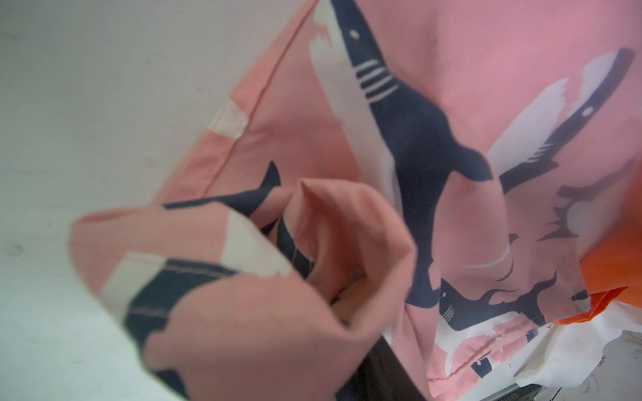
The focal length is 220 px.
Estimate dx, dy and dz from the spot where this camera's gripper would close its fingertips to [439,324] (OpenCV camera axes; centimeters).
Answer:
(9.8, 4.6, 8.6)

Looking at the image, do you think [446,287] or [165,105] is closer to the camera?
[165,105]

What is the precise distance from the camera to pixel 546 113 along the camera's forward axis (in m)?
0.13

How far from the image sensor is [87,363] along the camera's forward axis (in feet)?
0.29

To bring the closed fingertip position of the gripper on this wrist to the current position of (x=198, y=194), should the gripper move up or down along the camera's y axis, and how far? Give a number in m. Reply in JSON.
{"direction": "up", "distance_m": 0.052}

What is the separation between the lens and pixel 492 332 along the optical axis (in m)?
0.23

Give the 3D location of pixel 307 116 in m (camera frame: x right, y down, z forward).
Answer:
(-0.004, -0.028, 0.081)

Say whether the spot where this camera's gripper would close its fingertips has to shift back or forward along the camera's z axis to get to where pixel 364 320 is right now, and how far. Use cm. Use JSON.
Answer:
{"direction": "back", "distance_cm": 3.5}

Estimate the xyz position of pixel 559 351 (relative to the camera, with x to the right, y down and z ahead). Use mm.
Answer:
(347, 207, 322)

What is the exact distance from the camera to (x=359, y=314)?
0.204 ft

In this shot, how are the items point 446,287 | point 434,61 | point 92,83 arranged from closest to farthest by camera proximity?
point 92,83, point 434,61, point 446,287

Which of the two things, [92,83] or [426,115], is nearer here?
[92,83]

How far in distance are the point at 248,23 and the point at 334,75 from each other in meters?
0.03

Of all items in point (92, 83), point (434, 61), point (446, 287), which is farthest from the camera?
point (446, 287)

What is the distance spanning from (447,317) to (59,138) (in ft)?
0.78

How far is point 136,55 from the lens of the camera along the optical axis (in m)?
0.06

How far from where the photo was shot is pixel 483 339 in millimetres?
225

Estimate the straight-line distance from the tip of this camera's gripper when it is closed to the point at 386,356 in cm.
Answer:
3.4

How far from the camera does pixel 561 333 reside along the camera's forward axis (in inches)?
12.52

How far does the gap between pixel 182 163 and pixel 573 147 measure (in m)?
0.23

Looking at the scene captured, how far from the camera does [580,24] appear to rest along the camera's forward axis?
0.348ft

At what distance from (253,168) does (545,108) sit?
16.1 cm

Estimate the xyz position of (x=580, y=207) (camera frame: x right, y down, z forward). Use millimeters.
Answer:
(226, 8, 193)

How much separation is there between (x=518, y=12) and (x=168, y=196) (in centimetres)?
15.2

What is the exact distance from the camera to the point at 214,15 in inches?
2.61
